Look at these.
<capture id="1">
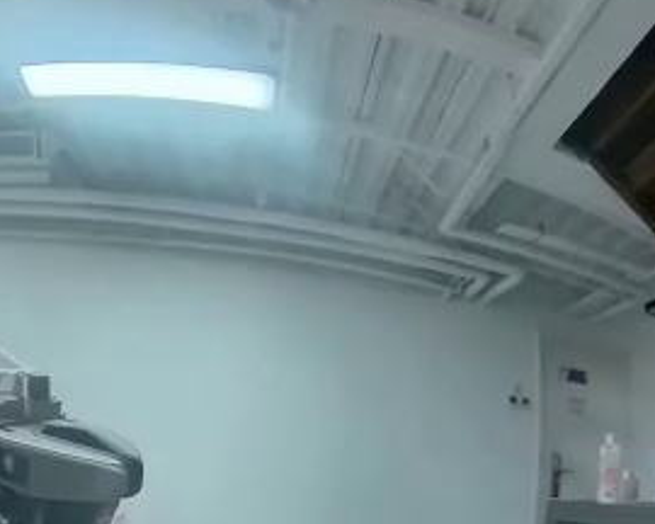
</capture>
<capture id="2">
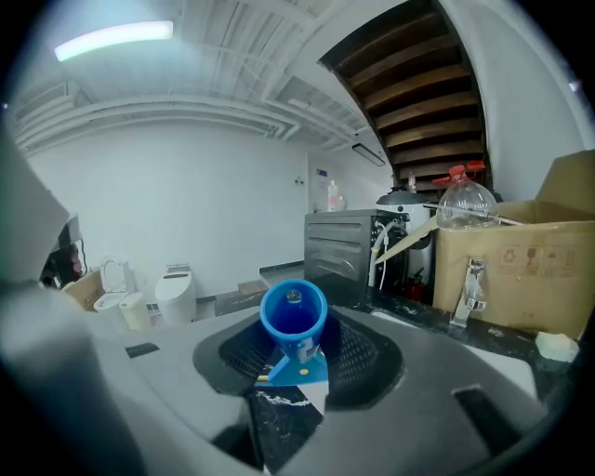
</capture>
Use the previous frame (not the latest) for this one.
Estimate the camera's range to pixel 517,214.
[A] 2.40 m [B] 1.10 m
A
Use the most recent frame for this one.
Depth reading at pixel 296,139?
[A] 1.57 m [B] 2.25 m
B
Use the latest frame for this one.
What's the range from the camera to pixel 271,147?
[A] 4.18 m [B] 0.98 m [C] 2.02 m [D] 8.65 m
C
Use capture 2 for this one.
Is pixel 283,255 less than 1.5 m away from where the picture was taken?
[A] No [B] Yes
A
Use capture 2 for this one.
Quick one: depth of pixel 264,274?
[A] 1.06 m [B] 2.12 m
B
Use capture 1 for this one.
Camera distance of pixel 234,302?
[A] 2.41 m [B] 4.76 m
A
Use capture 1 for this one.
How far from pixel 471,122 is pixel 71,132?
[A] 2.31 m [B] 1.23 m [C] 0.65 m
A
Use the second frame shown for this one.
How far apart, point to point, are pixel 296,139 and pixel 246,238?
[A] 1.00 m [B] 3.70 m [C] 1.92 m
C
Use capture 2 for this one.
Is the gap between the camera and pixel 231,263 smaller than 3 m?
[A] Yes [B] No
A
